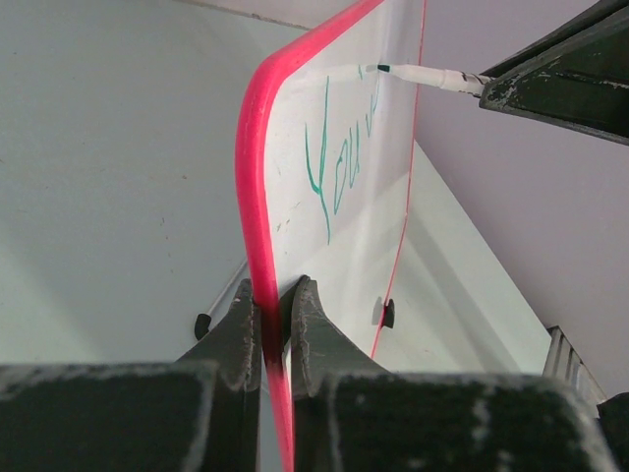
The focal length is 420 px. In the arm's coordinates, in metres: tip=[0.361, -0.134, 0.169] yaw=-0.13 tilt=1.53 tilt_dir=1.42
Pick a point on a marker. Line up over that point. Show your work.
Marker: at (454, 81)
Spot straight below the gripper: (280, 290)
Gap right in the picture ~ 0.073 m
Gap up in the picture ~ 0.127 m
Picture right, in the arm's axes = (cos(yaw), sin(yaw)) = (cos(-0.13), sin(-0.13)) = (0.992, -0.130)
Picture up, in the arm's axes = (-sin(yaw), cos(yaw)) = (0.130, 0.992)
Move = gap right * picture right + gap up * picture up = 0.073 * (0.992, -0.130) + 0.127 * (0.130, 0.992) = (0.089, 0.116) m
New position = tip + move = (0.361, -0.134) + (0.089, 0.116) = (0.450, -0.018) m
Distance to move = sqrt(0.089**2 + 0.116**2) = 0.146 m
Lined up before moving (within 0.02 m)? 0.146 >= 0.02, so no
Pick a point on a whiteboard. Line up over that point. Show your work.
Whiteboard: at (323, 135)
Spot straight below the gripper: (280, 290)
Gap right in the picture ~ -0.008 m (as if seen from straight overhead; perspective puts the point's pixel right of the landing spot)
Gap up in the picture ~ 0.042 m
Picture right, in the arm's axes = (cos(yaw), sin(yaw)) = (cos(-0.13), sin(-0.13)) = (0.992, -0.130)
Picture up, in the arm's axes = (-sin(yaw), cos(yaw)) = (0.130, 0.992)
Move = gap right * picture right + gap up * picture up = -0.008 * (0.992, -0.130) + 0.042 * (0.130, 0.992) = (-0.002, 0.043) m
New position = tip + move = (0.361, -0.134) + (-0.002, 0.043) = (0.359, -0.091) m
Distance to move = sqrt((-0.002)**2 + 0.043**2) = 0.043 m
Lined up before moving (within 0.02 m)? 0.043 >= 0.02, so no
